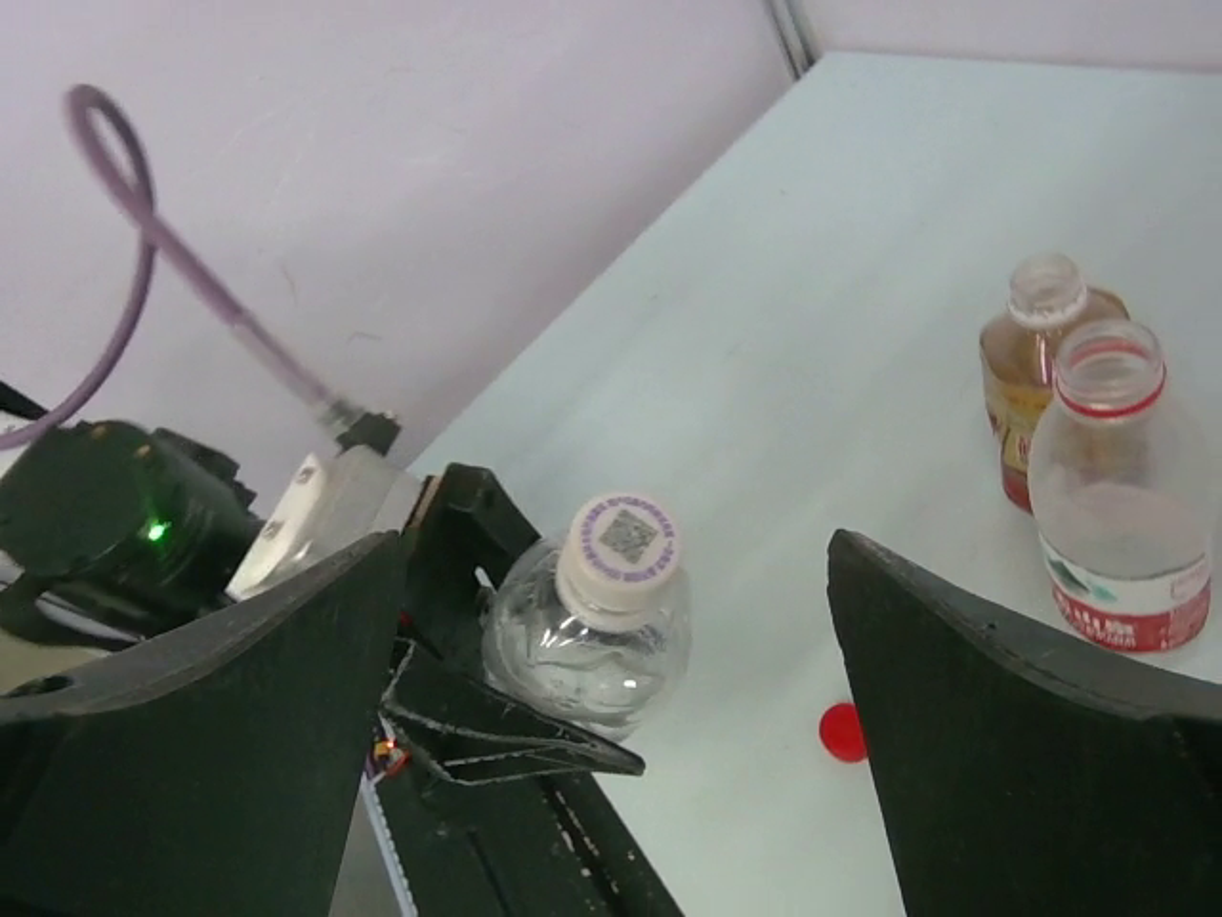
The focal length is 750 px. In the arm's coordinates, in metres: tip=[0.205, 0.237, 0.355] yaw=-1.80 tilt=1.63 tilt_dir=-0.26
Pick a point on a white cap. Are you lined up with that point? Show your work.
White cap: pixel (617, 562)
Going straight down, the gripper lands at: (951, 902)
Error right in the image ≈ -0.015 m
Error up in the image ≈ 0.018 m
Image right, in the arm's axes = (cos(yaw), sin(yaw)) = (cos(-1.80), sin(-1.80)) = (-0.227, -0.974)
Image up, in the arm's axes = (-sin(yaw), cos(yaw)) = (0.974, -0.227)
Move = error right · image right + error up · image up = -0.015 · (-0.227, -0.974) + 0.018 · (0.974, -0.227) = (0.021, 0.011) m
Target = tip + move = (0.205, 0.237) + (0.021, 0.011) = (0.226, 0.248) m
Distance to move = √(0.021² + 0.011²) = 0.024 m
Lined up (within 0.02 m)? 0.024 ≥ 0.02, so no
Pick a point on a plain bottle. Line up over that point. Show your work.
Plain bottle: pixel (587, 631)
Going straight down, the gripper lands at: (951, 902)
Error right in the image ≈ -0.041 m
Error up in the image ≈ 0.020 m
Image right, in the arm's axes = (cos(yaw), sin(yaw)) = (cos(-1.80), sin(-1.80)) = (-0.227, -0.974)
Image up, in the arm's axes = (-sin(yaw), cos(yaw)) = (0.974, -0.227)
Move = error right · image right + error up · image up = -0.041 · (-0.227, -0.974) + 0.020 · (0.974, -0.227) = (0.029, 0.035) m
Target = tip + move = (0.205, 0.237) + (0.029, 0.035) = (0.234, 0.272) m
Distance to move = √(0.029² + 0.035²) = 0.045 m
Lined up before moving (within 0.02 m)? 0.045 ≥ 0.02, so no
